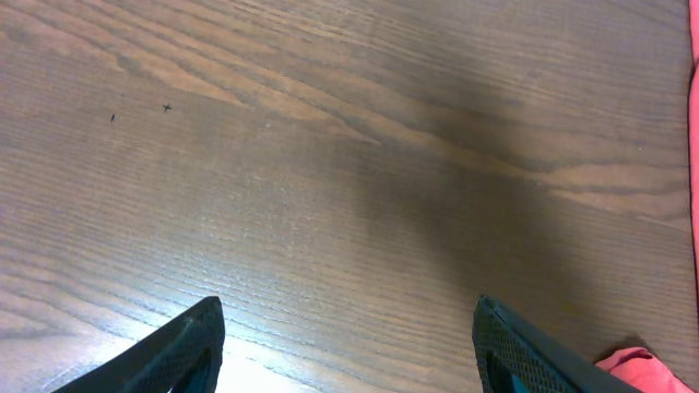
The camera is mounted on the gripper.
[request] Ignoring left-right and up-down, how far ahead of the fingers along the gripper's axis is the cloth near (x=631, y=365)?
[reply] About 106 mm.
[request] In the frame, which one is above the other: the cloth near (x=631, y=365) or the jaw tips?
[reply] The jaw tips.
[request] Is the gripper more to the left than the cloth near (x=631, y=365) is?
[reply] Yes.
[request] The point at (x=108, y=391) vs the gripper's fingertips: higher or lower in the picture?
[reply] Lower.
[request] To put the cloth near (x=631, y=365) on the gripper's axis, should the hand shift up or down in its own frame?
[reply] Down.
